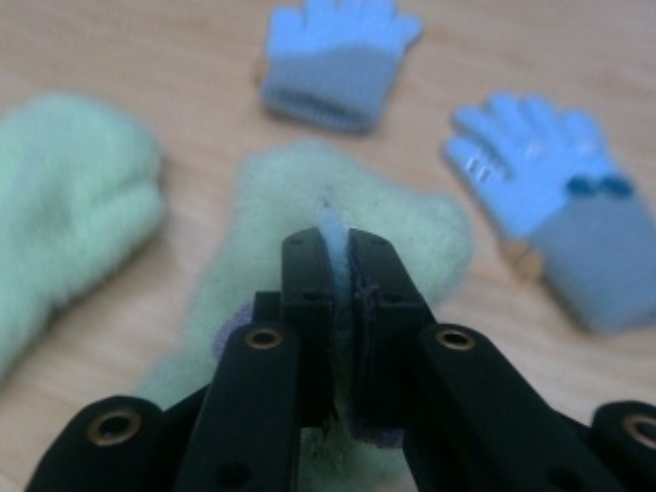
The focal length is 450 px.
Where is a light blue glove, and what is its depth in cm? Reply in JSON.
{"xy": [339, 42], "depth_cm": 23.9}
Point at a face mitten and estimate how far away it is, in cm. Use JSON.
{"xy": [48, 210], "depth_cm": 14.7}
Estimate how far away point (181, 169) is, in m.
0.194
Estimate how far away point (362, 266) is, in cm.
9.0
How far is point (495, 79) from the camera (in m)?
0.253
